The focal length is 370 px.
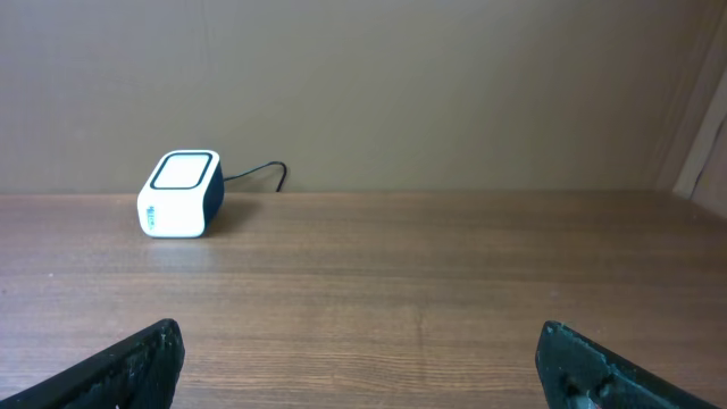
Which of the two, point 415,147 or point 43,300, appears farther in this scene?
point 415,147

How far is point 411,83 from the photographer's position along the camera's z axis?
574mm

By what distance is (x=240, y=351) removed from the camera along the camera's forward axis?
1.076 ft

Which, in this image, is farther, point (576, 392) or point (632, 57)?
point (632, 57)

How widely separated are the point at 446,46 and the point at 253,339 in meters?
0.477

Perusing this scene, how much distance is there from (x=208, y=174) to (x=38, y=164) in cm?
36.5

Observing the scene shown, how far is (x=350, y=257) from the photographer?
46.3cm

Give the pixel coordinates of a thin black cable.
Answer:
[284, 175]

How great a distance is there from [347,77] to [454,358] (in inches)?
16.82

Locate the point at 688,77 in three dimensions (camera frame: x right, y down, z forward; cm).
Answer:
(51.1, -19.5, 56.7)

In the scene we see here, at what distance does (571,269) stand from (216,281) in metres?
0.417

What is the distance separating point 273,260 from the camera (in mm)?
456

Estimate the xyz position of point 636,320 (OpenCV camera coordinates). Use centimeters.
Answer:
(27.3, 11.6, 36.0)

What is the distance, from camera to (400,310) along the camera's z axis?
0.374m

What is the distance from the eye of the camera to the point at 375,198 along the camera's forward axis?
2.041 ft

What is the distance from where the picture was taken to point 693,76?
566 millimetres

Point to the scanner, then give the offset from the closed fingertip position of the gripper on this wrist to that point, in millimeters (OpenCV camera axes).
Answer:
[180,194], offset (-238, -46, 391)

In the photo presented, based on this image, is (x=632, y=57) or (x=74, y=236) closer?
(x=74, y=236)

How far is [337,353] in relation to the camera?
0.325 meters
